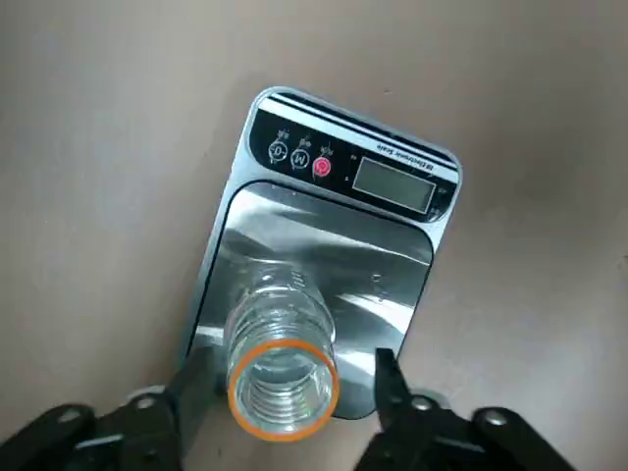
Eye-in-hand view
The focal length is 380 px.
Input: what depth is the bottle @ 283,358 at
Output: 15.9 cm.
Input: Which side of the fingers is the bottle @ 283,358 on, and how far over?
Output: Left by 0.5 cm.
